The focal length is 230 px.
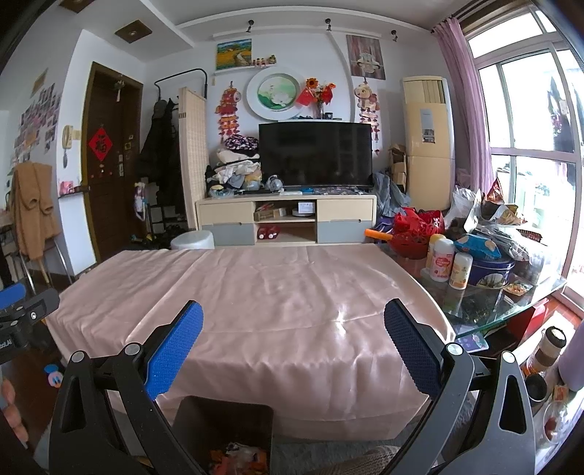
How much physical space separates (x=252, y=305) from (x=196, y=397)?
23.6 cm

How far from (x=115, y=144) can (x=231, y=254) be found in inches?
94.17

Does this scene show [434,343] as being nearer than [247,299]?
Yes

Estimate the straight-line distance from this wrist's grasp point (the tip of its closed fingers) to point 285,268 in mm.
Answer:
485

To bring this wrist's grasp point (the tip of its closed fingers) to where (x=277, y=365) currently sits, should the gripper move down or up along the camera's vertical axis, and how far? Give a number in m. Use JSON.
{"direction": "down", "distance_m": 0.145}

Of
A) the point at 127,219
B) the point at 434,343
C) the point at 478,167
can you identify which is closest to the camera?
the point at 434,343

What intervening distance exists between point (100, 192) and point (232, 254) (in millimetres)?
2087

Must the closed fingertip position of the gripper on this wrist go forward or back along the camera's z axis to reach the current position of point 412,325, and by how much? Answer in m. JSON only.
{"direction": "back", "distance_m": 0.048}

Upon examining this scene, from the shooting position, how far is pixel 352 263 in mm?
623

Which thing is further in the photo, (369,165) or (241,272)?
(369,165)

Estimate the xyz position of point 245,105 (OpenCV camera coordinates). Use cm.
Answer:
(-46.2, -137.0, 195.1)

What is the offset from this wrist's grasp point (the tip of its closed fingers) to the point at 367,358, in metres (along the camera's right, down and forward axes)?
(0.111, 0.140, 0.158)

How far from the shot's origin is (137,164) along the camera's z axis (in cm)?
193.7

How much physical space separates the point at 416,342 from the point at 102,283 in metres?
0.756

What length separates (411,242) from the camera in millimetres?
582

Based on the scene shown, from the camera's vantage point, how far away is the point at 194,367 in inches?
11.63

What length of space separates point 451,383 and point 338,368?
281 mm

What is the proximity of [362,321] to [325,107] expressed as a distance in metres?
2.163

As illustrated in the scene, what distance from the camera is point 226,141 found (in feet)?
6.259

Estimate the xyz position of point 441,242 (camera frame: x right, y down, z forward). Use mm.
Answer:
(371, 6, 468)

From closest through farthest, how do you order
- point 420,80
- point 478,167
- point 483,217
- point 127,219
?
point 483,217
point 478,167
point 420,80
point 127,219

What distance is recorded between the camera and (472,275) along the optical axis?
1.373 ft

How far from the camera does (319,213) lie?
5.649 ft

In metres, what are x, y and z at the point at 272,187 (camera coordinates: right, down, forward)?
(-0.166, -0.465, 1.930)

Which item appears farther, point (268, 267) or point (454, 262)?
point (268, 267)

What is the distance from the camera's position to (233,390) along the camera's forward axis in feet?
1.037

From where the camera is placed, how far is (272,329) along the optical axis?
369 mm
